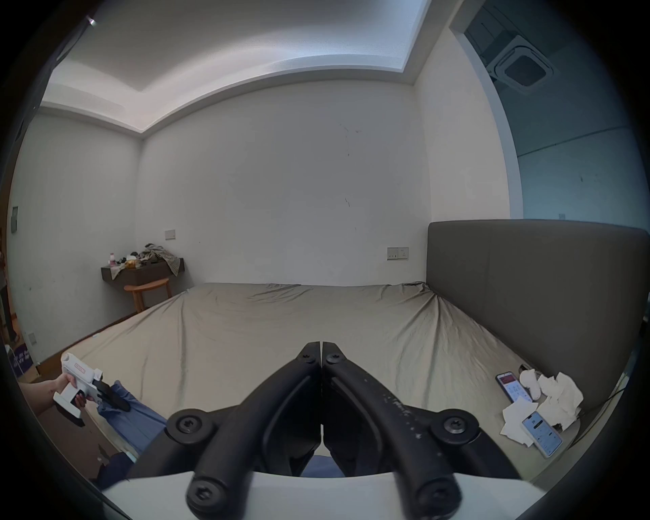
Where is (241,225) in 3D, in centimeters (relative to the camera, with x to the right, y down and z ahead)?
(-71.2, -29.9, 151.6)

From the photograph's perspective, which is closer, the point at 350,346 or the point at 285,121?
the point at 350,346

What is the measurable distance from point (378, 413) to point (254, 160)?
68.98 inches

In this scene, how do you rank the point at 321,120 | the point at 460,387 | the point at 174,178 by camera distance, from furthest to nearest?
the point at 174,178 > the point at 321,120 > the point at 460,387

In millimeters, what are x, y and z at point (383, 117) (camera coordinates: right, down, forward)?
(494, -1216, 1291)

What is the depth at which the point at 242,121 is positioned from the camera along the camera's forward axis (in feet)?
4.468

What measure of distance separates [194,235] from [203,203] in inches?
12.66

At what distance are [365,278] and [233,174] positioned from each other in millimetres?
1438

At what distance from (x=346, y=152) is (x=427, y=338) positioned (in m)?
1.387

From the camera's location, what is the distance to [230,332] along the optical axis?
2.578 feet

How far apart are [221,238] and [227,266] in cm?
26.2

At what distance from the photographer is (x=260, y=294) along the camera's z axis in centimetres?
132.7

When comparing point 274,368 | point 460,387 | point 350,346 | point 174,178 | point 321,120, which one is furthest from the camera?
point 174,178

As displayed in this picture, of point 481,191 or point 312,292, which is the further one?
point 312,292

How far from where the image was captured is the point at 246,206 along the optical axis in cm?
148.7

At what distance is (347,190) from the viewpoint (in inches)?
55.77

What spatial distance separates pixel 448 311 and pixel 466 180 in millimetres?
765

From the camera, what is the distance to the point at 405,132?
1299 millimetres

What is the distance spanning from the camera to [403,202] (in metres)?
1.399

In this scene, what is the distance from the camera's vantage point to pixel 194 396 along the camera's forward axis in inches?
15.29

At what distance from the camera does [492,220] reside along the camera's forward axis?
0.646 meters

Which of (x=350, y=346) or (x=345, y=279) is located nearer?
(x=350, y=346)

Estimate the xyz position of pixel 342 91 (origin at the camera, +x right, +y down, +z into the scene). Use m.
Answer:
(0.156, -1.499, 1.269)
